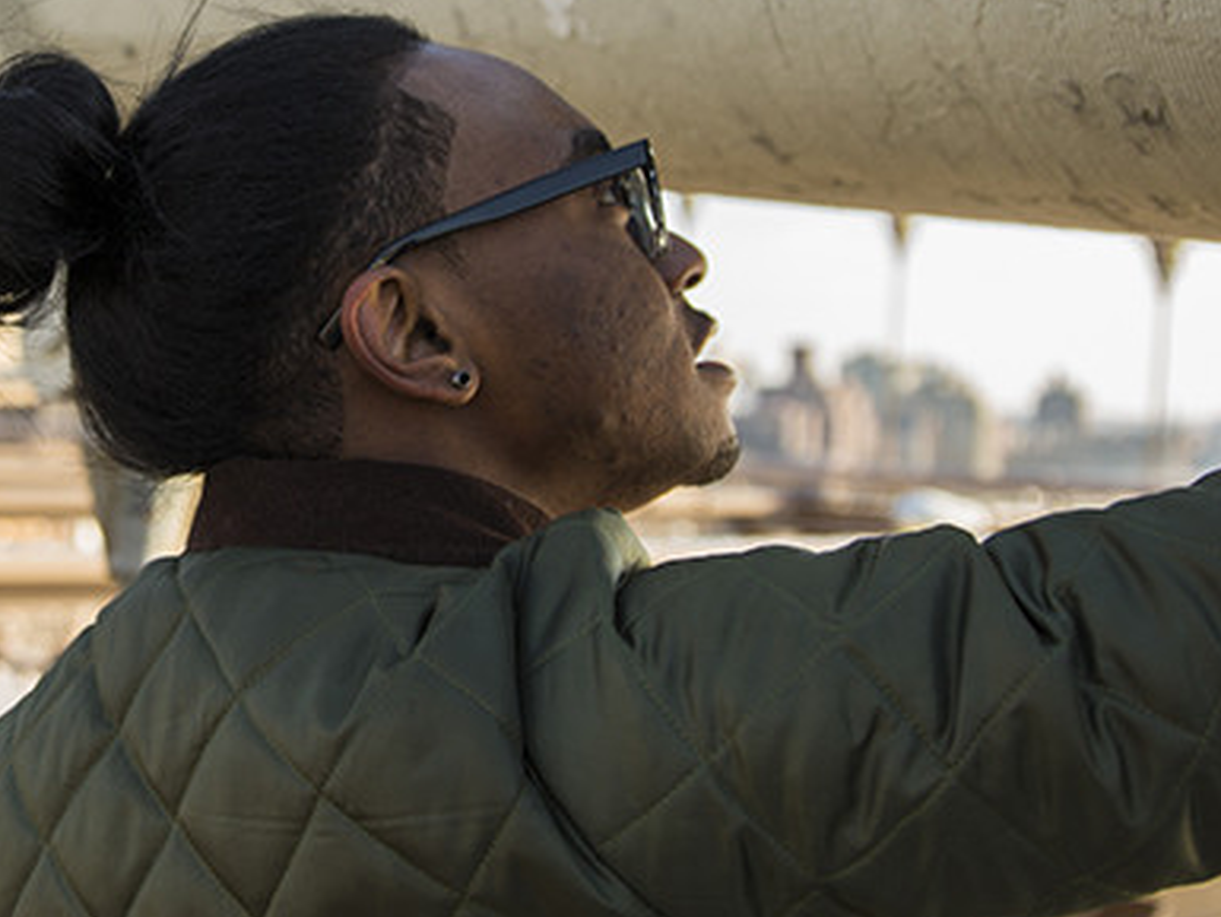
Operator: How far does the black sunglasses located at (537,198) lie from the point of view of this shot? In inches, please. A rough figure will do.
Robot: Around 49 inches
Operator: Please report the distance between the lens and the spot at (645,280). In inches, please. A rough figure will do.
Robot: Around 50 inches
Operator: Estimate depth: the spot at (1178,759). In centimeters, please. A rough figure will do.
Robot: Around 100 centimeters
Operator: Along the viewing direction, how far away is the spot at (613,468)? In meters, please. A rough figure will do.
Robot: Around 1.28 meters
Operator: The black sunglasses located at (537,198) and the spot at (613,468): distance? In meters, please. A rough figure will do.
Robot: Around 0.14 meters
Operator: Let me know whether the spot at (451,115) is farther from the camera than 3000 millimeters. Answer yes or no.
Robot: No
